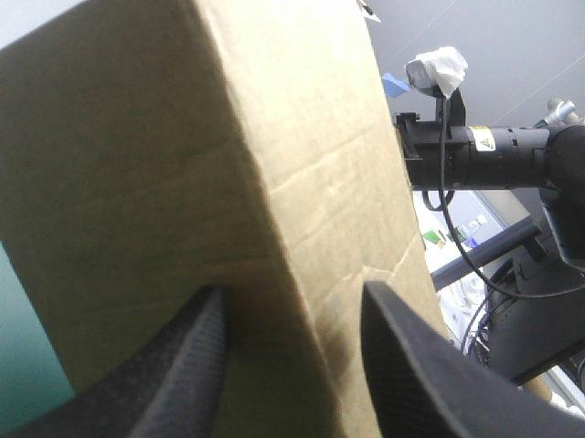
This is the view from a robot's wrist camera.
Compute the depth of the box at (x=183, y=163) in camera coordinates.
108mm
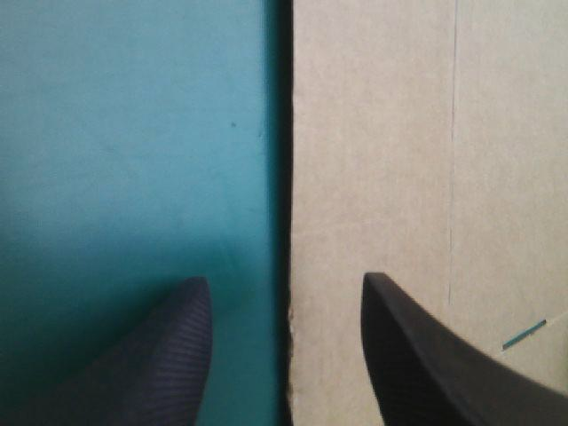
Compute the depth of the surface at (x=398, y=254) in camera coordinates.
182mm
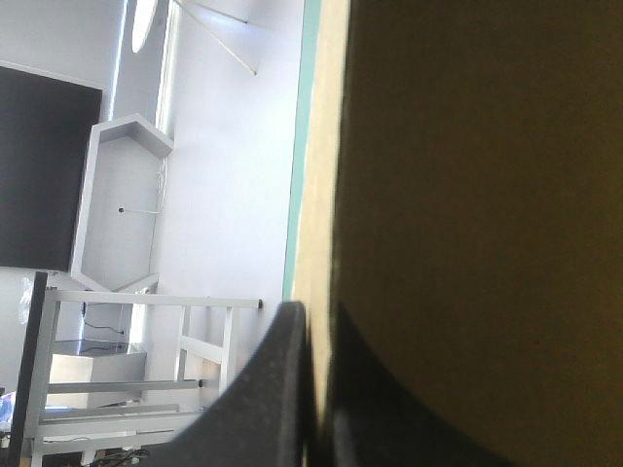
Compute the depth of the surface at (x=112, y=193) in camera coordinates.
5340mm
